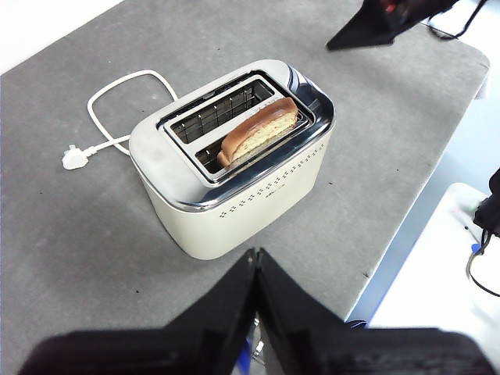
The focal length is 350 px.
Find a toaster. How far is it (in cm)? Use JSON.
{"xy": [234, 212], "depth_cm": 41.7}
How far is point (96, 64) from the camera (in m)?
0.721
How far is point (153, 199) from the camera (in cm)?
43.8
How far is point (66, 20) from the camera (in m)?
0.748
